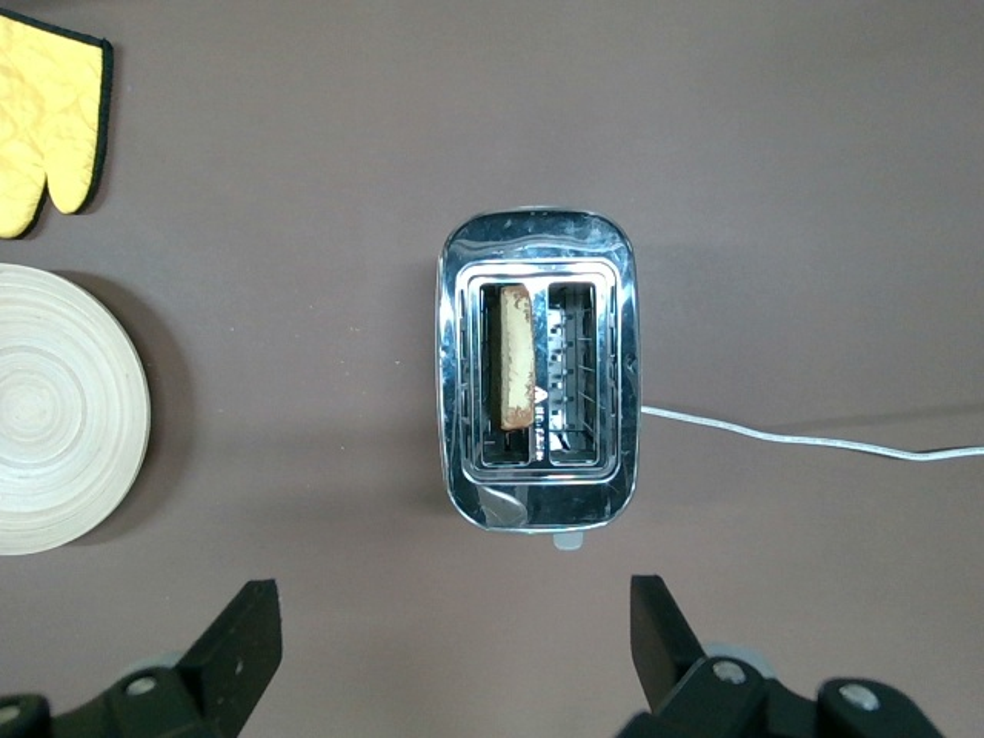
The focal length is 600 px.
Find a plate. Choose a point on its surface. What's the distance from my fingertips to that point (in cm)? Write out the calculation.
Where the fingertips would meet: pixel (456, 588), depth ≈ 16.4 cm
Plate: pixel (73, 383), depth ≈ 62.3 cm
Ahead = object depth - fingertip depth = 62.3 - 16.4 = 45.9 cm
Right of the fingertips ≈ -43.6 cm
Down from the fingertips ≈ -4.7 cm
Total distance = √(ahead² + right² + down²) = √(45.9² + (-43.6)² + (-4.7)²) = 63.5 cm
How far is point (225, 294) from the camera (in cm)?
63.0
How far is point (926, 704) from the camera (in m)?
0.641
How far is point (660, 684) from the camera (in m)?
0.124
